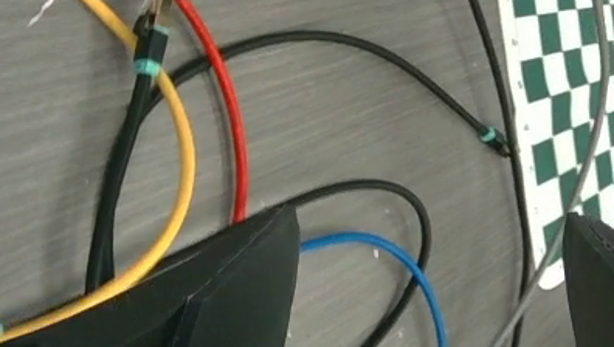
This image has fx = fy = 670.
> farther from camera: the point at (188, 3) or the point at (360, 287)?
the point at (360, 287)
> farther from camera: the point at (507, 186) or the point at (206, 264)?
the point at (507, 186)
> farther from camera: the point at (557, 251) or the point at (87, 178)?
the point at (557, 251)
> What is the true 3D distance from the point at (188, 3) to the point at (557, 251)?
40.5 cm
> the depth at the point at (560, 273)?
58.7 cm
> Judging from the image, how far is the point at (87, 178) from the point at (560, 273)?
42.7 cm
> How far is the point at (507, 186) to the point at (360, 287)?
17.8 cm
